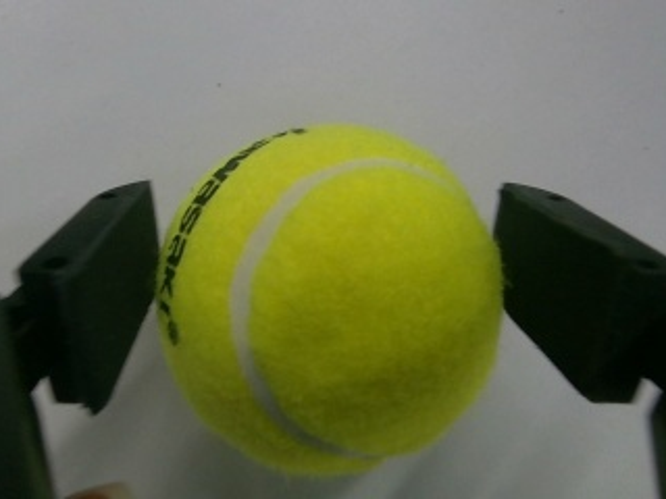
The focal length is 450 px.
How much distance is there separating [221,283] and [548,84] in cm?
14.7

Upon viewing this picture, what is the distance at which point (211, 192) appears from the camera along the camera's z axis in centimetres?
6.9

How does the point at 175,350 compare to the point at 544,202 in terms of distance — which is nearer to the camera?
the point at 175,350

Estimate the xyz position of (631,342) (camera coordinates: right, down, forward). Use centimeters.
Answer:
(4.7, 1.5, 7.5)

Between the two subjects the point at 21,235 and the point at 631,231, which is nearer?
the point at 21,235

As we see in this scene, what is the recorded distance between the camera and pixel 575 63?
0.166m

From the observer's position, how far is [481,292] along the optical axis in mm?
72

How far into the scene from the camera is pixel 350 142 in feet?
0.230

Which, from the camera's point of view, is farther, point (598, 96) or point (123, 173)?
point (598, 96)

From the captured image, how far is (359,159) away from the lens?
67mm

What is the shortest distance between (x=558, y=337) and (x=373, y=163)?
0.159ft

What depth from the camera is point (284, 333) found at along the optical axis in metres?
0.060

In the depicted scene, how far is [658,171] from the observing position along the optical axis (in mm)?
162

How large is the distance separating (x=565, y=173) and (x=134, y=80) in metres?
0.139

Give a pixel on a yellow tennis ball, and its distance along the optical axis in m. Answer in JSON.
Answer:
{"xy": [334, 302], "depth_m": 0.060}

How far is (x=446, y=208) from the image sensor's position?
69 mm

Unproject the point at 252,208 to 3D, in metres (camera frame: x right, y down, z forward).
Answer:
(-0.011, -0.006, 0.063)
